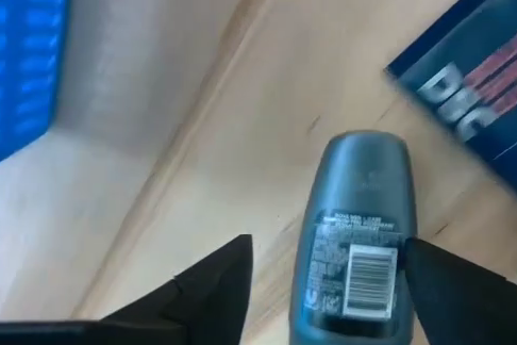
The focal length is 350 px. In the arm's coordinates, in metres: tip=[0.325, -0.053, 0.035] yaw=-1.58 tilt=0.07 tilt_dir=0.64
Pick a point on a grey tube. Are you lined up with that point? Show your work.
Grey tube: at (355, 246)
Where the gripper would land: (329, 248)
Offset right in the picture ≈ 0.008 m
Offset up in the picture ≈ 0.001 m
Picture right, in the arm's axes = (cos(yaw), sin(yaw)) = (cos(-1.58), sin(-1.58)) = (-0.009, -1.000)
Picture up, in the arm's axes = (-sin(yaw), cos(yaw)) = (1.000, -0.009)
Move = offset right · picture right + offset up · picture up = 0.008 · (-0.009, -1.000) + 0.001 · (1.000, -0.009) = (0.001, -0.008) m
Goal = tip + move = (0.325, -0.053) + (0.001, -0.008) = (0.326, -0.061) m
Distance to move = √(0.001² + (-0.008)²) = 0.008 m
Lined up (within 0.02 m)? 0.008 < 0.02, so yes
